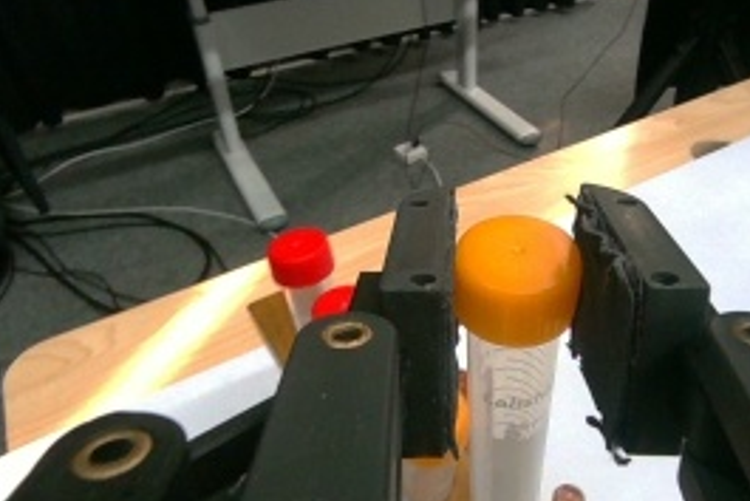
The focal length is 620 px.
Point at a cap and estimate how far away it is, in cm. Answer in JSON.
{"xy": [298, 253], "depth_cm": 20.2}
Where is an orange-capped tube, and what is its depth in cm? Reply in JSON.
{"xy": [519, 253], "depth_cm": 9.1}
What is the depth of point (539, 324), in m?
0.09
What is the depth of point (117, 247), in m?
1.43
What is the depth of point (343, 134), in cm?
182.1
